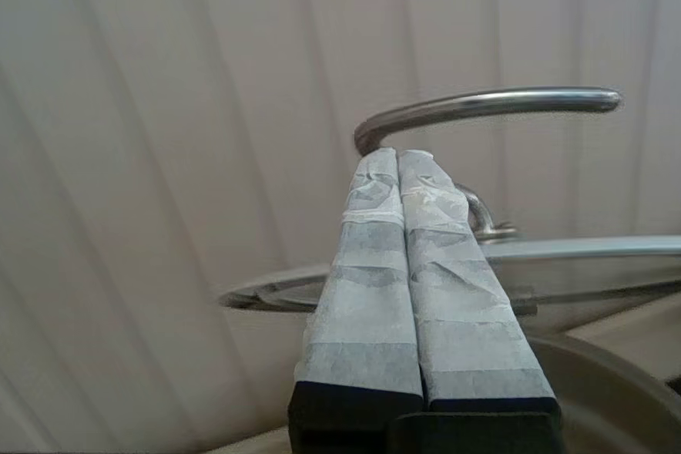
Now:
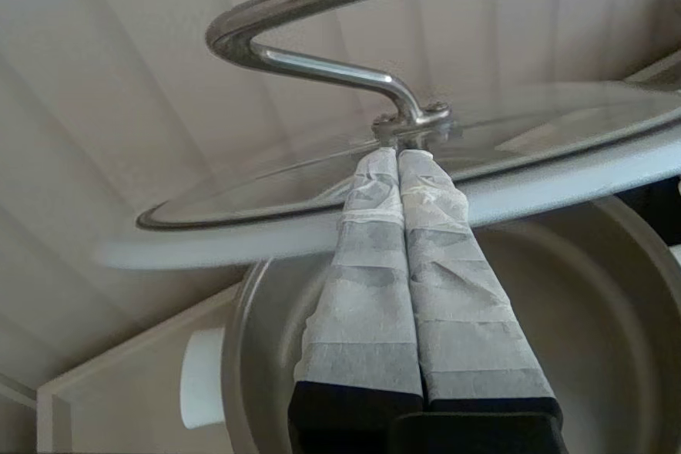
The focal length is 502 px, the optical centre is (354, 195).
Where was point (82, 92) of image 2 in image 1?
[219, 228]
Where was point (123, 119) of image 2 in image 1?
[244, 253]
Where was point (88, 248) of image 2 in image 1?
[184, 359]
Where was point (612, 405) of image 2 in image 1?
out of view
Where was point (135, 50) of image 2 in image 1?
[268, 202]
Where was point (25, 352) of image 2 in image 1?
[100, 447]
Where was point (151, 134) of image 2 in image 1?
[262, 269]
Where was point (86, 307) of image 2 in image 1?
[164, 415]
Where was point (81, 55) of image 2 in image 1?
[228, 200]
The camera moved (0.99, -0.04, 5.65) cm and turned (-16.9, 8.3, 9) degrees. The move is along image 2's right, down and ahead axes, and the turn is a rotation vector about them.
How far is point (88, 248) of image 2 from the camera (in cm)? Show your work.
In image 1: (184, 359)
Lens distortion: small
With the camera's turn undone = (184, 359) rotated by (16.9, -8.3, -9) degrees = (128, 240)
Parallax in x = 128 - 88 = 40 px
Pixels from centre = 128 - 354 = -226 px
Depth = (focal length × move right - pixels from centre × move ahead) / parallax = (502 × 0.99 - (-226) × 5.65) / 40 = (496.98 - (-1276.9)) / 40 = 1773.88 / 40 = 44.3 cm
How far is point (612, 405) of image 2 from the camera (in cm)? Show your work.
In image 1: out of view, so can't triangulate
Estimated depth ≈ 36.8 cm
